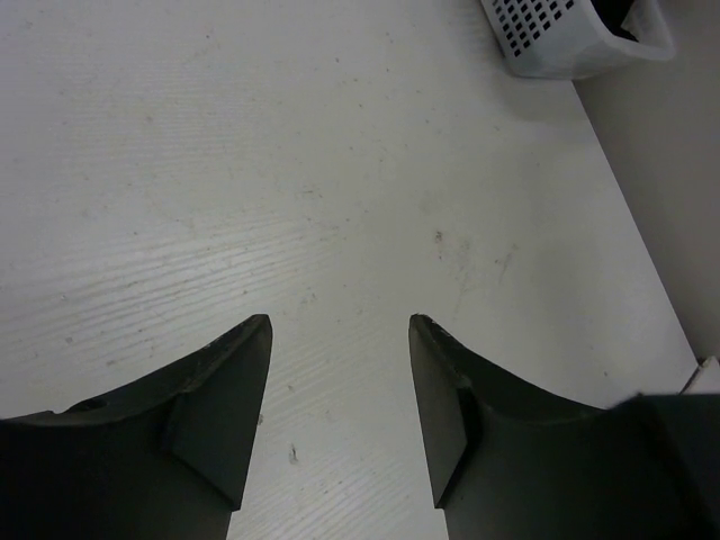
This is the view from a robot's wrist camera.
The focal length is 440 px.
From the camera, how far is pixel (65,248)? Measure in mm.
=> 203
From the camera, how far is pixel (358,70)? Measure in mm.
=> 351
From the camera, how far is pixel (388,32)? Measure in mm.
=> 390
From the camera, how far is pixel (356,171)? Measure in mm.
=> 320
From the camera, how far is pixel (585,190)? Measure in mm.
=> 523
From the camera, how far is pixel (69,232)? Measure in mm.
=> 206
